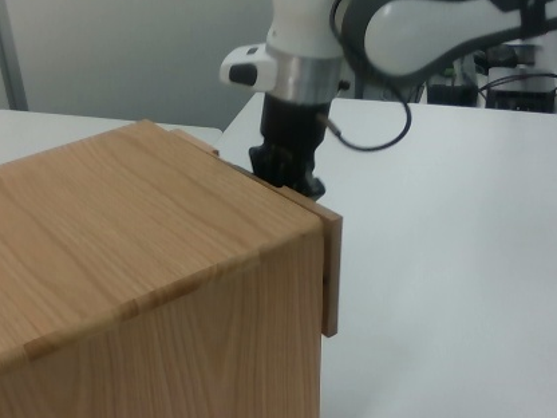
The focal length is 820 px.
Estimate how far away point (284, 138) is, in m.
0.904
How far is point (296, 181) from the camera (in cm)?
94.4
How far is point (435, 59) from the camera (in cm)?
74.5
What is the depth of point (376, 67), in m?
0.753
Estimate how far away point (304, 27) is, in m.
0.829
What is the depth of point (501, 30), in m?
0.729
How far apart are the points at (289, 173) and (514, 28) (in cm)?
29.3
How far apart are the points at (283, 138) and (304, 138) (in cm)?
2.4
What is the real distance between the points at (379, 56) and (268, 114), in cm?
18.6
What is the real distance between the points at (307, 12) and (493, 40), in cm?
18.6
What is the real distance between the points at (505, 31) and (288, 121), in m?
0.244
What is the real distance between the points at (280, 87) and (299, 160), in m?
0.087
